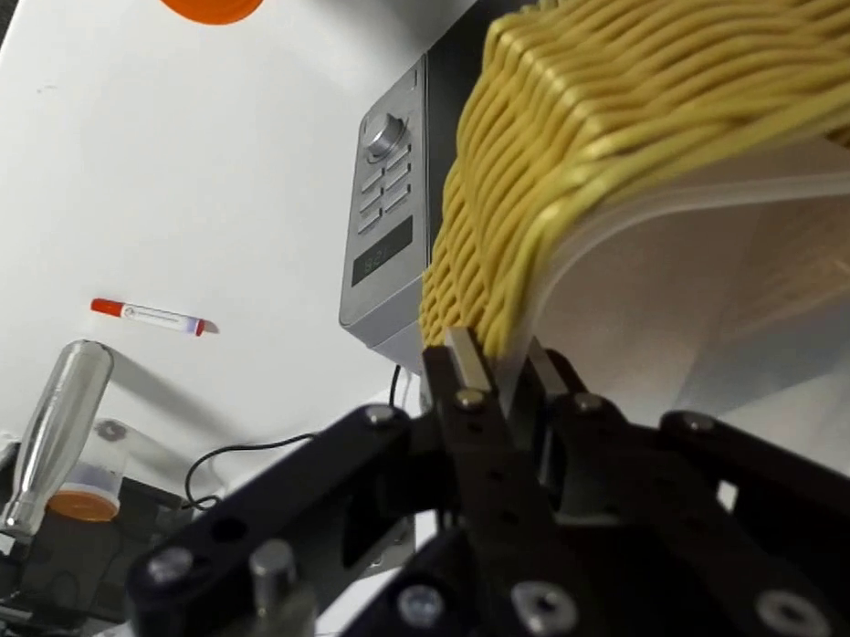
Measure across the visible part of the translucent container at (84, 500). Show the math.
Real size ≈ 15.1 cm
Opposite edges: (76, 518), (127, 431)
Size in the image = sqrt((127 - 76)^2 + (518 - 431)^2) = 101 px
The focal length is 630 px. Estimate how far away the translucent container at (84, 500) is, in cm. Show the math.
Depth = focal length * real size / size in the image = 630 * 15.1 / 101 = 94.2 cm
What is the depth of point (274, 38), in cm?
50.4
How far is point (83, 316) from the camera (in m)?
0.796
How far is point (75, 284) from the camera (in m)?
0.751
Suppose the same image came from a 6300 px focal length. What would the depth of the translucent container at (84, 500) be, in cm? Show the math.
Depth = focal length * real size / size in the image = 6300 * 15.1 / 101 = 941.9 cm
